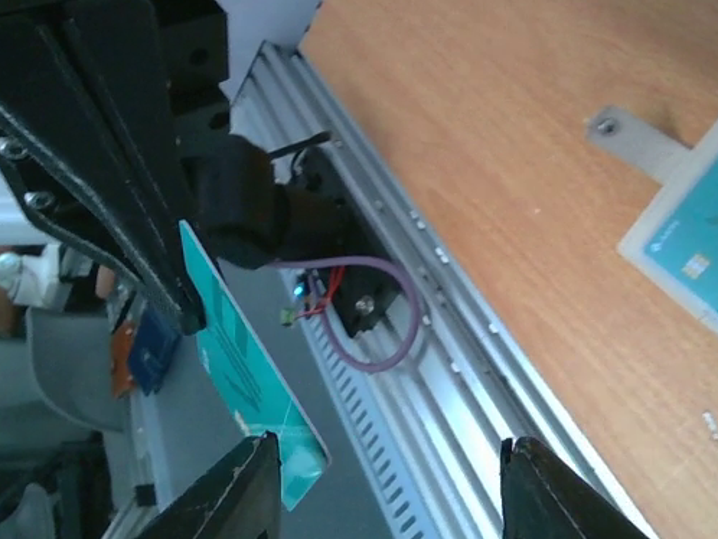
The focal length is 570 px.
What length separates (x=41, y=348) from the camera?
94.2 centimetres

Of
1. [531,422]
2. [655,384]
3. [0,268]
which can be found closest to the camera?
[655,384]

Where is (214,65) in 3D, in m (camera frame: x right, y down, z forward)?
(-0.048, -0.068, 0.191)

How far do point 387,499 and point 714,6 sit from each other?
0.368m

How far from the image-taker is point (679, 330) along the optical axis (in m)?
0.272

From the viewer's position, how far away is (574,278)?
32.1 cm

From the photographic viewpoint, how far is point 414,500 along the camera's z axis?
1.284 feet

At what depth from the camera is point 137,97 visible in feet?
0.445

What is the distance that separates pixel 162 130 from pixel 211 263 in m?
0.036

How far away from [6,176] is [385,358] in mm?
317

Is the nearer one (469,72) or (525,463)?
(525,463)

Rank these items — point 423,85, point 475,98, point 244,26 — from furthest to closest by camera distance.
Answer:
point 244,26
point 423,85
point 475,98

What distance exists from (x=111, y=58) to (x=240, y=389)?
84 millimetres

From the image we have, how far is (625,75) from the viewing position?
31.3 centimetres

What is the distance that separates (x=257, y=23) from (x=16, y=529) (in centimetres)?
144.0

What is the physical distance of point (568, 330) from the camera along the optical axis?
1.051 ft

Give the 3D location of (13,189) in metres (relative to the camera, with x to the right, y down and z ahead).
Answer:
(-0.095, -0.022, 0.159)

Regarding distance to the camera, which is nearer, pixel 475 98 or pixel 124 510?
pixel 475 98

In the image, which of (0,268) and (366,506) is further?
(0,268)

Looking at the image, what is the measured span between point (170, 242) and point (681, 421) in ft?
0.831

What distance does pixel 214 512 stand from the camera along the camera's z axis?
2.73 inches

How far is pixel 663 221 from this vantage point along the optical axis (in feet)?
0.917

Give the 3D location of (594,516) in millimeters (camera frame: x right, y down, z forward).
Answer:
(27, 28, 64)
